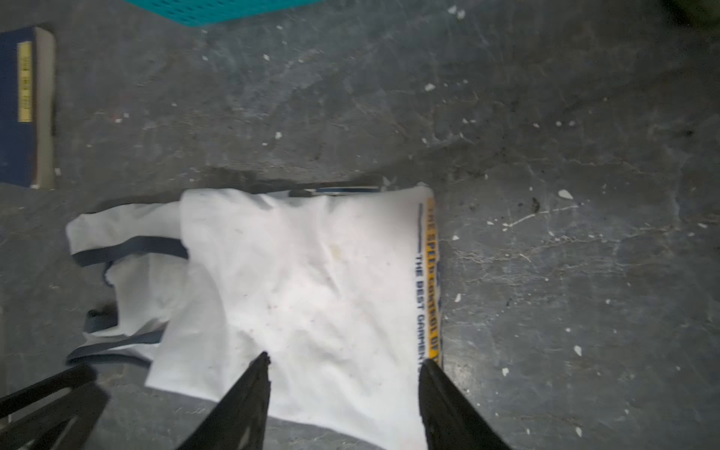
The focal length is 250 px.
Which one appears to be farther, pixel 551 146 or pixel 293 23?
pixel 293 23

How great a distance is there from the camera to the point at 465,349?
0.673ft

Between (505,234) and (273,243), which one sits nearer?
(505,234)

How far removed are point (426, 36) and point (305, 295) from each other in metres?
0.225

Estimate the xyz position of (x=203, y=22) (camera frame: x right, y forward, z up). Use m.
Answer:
(-0.146, 0.254, 0.191)

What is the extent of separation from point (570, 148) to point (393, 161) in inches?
4.95

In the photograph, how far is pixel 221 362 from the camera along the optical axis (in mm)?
238

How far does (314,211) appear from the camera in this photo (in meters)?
0.213

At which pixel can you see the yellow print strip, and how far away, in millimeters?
(432,280), 191 millimeters

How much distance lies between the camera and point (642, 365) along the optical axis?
0.174 meters

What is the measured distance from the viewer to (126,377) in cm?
31.9

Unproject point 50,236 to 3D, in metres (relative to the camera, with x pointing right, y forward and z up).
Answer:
(-0.415, 0.350, -0.015)

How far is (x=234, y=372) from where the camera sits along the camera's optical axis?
0.776 ft

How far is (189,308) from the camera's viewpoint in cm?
24.8

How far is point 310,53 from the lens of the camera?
23.0 centimetres

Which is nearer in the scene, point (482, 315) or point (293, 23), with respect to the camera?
point (482, 315)

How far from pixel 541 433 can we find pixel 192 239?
1.098ft

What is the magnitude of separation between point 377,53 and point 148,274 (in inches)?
13.14
